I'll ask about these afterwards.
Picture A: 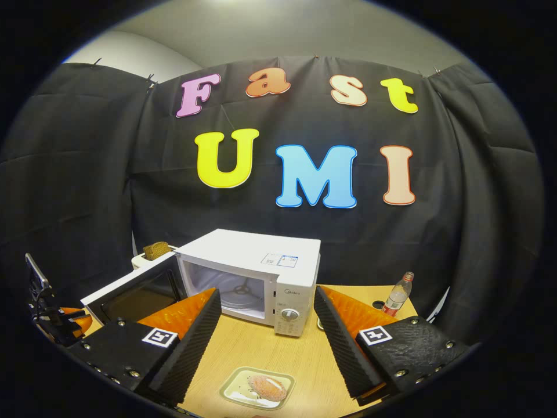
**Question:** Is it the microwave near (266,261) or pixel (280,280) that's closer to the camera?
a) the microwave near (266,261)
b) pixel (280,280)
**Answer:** b) pixel (280,280)

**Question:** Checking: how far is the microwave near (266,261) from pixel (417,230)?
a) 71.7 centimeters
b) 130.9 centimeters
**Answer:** a) 71.7 centimeters

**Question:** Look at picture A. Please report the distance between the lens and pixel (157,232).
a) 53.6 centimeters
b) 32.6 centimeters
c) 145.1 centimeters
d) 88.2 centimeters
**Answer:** d) 88.2 centimeters

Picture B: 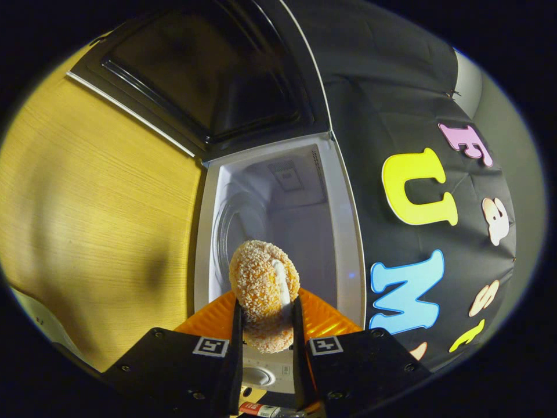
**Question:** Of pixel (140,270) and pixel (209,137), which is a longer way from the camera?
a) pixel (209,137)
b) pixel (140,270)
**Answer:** a) pixel (209,137)

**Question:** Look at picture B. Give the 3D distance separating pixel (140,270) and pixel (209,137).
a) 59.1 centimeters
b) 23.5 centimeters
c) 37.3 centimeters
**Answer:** b) 23.5 centimeters

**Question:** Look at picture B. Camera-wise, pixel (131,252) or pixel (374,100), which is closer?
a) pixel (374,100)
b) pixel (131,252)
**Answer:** b) pixel (131,252)

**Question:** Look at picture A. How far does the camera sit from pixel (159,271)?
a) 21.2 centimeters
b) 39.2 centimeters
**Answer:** b) 39.2 centimeters

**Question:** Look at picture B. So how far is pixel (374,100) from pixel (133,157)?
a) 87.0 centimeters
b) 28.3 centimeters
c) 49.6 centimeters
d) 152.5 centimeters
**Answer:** a) 87.0 centimeters

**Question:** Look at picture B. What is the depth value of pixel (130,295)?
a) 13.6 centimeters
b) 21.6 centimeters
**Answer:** a) 13.6 centimeters

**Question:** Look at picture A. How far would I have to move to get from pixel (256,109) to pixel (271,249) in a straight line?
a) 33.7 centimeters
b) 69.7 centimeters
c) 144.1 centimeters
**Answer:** b) 69.7 centimeters

